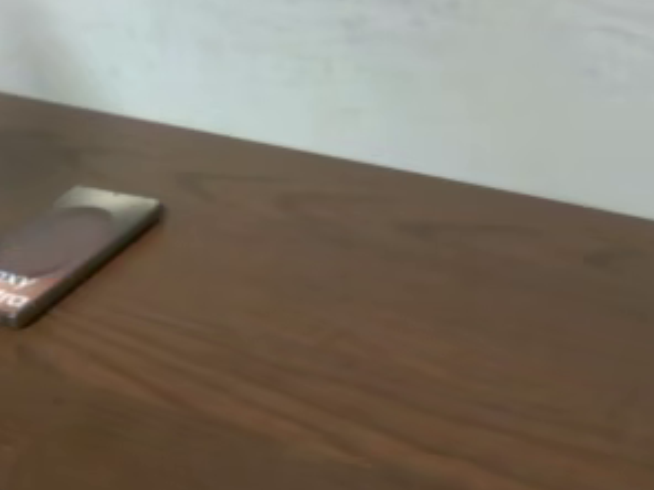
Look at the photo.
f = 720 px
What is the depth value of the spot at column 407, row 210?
567 millimetres

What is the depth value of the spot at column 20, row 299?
415 millimetres

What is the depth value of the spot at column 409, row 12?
576 millimetres

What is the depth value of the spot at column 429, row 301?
451 millimetres

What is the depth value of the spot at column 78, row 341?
401 millimetres

